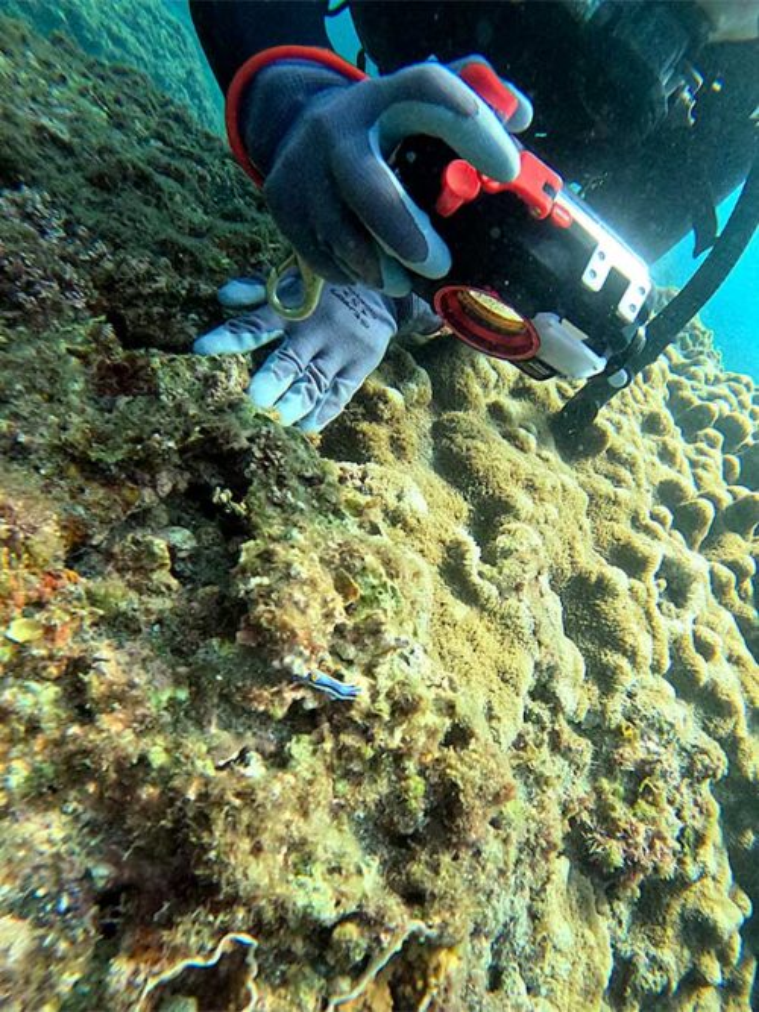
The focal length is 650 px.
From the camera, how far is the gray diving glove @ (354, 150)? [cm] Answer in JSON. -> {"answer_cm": 28.6}
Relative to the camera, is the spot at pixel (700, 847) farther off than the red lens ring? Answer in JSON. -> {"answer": true}
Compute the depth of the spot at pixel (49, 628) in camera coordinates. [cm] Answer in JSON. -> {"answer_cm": 23.1}
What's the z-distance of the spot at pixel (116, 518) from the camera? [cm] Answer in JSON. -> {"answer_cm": 27.1}
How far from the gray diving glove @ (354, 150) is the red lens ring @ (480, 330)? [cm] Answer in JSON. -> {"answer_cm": 14.2}
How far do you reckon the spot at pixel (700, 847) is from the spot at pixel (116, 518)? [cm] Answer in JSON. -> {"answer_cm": 56.6}
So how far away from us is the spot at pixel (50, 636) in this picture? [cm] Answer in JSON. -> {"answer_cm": 23.1}
